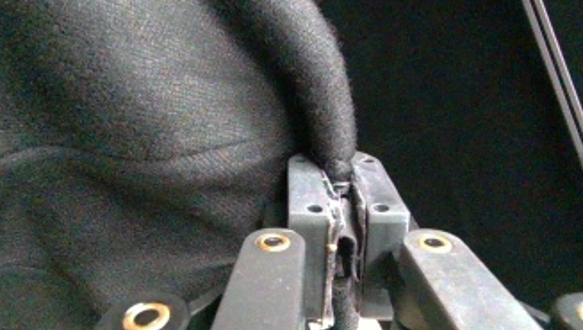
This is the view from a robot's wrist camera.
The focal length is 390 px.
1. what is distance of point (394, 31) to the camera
1169 mm
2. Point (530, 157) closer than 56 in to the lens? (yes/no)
yes
